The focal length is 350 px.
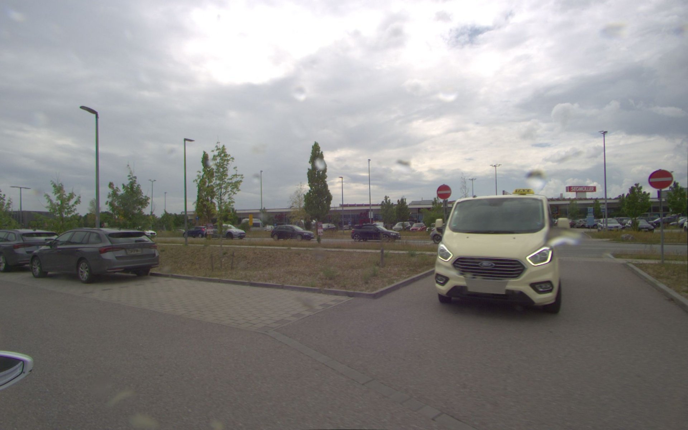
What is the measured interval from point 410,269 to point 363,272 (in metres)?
1.52

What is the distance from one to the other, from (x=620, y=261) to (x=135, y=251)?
16869 millimetres

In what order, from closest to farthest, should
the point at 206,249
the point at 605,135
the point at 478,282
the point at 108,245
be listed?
the point at 478,282, the point at 108,245, the point at 206,249, the point at 605,135

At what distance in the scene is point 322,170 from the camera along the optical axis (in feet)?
78.2

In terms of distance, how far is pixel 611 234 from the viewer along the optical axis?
30874mm

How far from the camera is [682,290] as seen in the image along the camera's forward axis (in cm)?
743

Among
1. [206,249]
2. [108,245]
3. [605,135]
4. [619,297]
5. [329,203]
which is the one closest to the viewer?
[619,297]

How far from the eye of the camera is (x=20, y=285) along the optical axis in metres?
9.18

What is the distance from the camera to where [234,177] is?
52.6 ft

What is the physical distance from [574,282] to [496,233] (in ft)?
14.5

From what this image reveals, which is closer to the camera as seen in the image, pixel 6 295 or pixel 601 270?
pixel 6 295

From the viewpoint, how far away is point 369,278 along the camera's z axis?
8.83m

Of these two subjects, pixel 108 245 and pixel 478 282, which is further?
pixel 108 245

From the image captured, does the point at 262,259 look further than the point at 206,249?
No

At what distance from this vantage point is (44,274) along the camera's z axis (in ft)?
34.8

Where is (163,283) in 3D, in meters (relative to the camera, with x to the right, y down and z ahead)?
(-4.88, 1.59, 9.47)

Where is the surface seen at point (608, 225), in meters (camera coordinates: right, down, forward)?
(27.96, 0.37, 37.26)

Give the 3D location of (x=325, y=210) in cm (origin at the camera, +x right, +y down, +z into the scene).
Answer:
(-128, -74, 2344)

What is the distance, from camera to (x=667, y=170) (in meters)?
11.0

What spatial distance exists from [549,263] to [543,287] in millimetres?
389

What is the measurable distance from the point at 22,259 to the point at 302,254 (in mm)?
10445

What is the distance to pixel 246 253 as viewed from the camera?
64.5ft

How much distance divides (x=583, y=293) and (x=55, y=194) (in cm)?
2777
